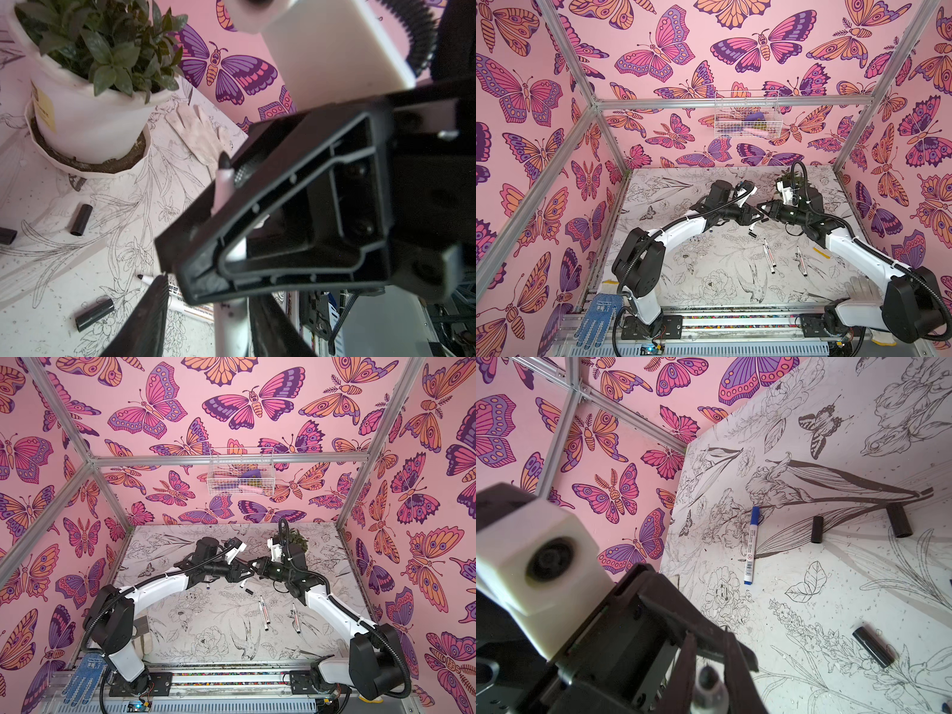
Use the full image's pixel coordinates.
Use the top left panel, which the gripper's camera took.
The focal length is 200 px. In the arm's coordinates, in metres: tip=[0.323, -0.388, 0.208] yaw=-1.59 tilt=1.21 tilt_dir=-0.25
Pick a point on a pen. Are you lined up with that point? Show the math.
Pen: at (224, 185)
Where the gripper would land if lowered vertically: (206, 289)
Error right in the picture ≈ -0.013 m (measured in the arm's xy plane; from this camera angle, the point appears right of the landing spot)
Error up in the picture ≈ 0.029 m
Picture right, in the arm's axes = (cos(yaw), sin(yaw)) = (cos(-1.59), sin(-1.59)) = (-0.019, -1.000)
Picture up, in the arm's axes = (-sin(yaw), cos(yaw)) = (1.000, -0.019)
Move = error right * picture right + error up * picture up = -0.013 * (-0.019, -1.000) + 0.029 * (1.000, -0.019) = (0.029, 0.012) m
Target = tip + move = (0.323, -0.388) + (0.029, 0.012) = (0.352, -0.376) m
Length of the move = sqrt(0.029^2 + 0.012^2) = 0.031 m
Lined up (within 0.02 m)? 0.031 >= 0.02, so no
